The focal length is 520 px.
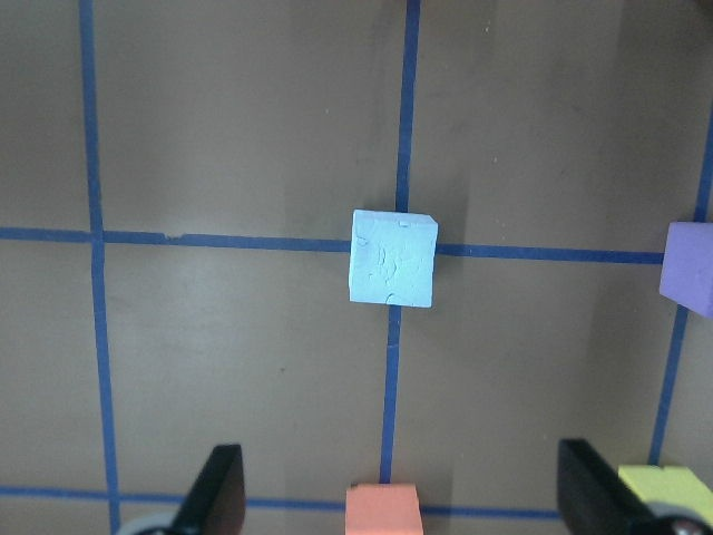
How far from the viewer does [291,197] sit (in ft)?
1.340

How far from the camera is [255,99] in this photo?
1.288 ft

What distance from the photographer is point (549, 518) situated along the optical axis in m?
0.469

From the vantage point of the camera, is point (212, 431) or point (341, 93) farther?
point (212, 431)

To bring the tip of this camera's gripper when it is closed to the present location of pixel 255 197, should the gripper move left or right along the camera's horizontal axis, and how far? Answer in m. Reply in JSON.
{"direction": "left", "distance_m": 0.093}

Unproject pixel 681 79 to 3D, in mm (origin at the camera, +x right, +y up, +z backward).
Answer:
(242, 141, -386)

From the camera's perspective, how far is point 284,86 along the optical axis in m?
0.390

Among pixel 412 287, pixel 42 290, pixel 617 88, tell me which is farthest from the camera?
pixel 42 290

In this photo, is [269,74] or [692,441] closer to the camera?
[269,74]

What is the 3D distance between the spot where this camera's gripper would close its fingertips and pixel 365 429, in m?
0.303

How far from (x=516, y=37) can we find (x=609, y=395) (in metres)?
0.302

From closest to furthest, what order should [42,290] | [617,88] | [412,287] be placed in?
[412,287], [617,88], [42,290]

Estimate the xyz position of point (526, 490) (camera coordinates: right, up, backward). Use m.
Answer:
(0.150, -0.200, -0.463)

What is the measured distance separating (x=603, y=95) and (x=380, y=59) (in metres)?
0.170

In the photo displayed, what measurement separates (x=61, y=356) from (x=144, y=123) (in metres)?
0.210

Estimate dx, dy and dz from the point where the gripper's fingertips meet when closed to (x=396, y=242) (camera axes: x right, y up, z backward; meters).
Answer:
(0.014, 0.075, -0.197)

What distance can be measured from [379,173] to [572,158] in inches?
5.87

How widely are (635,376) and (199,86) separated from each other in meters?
0.425

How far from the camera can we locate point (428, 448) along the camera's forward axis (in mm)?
455

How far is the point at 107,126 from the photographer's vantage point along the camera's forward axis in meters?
0.398

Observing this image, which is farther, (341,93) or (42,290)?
(42,290)

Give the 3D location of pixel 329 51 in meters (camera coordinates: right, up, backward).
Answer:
(-0.022, 0.160, -0.385)

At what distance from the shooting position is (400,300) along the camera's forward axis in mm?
367

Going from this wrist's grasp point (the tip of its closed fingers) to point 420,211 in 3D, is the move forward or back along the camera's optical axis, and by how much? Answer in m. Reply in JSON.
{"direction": "forward", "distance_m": 0.250}

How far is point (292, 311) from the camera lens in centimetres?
42.9

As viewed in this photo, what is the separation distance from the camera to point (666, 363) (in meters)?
0.437

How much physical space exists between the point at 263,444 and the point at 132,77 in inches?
12.51
